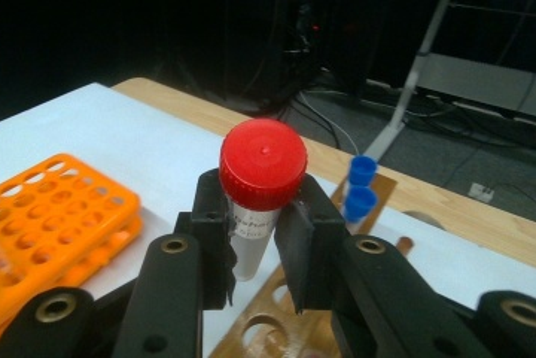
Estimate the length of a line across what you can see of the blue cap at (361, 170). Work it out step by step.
True span ≈ 1.4 cm
Endpoints: (351, 169), (374, 172)
Apparent span = √((374 − 351)² + (172 − 169)²) = 23 px
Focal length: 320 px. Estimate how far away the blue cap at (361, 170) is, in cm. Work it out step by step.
Distance from the camera = focal length × true span ÷ apparent span = 320 × 1.4 ÷ 23 = 19.5 cm
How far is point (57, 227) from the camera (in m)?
0.272
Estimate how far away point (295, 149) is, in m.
0.078
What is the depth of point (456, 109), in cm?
173.2
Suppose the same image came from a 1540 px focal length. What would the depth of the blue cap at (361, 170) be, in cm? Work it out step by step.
Distance from the camera = focal length × true span ÷ apparent span = 1540 × 1.4 ÷ 23 = 93.7 cm
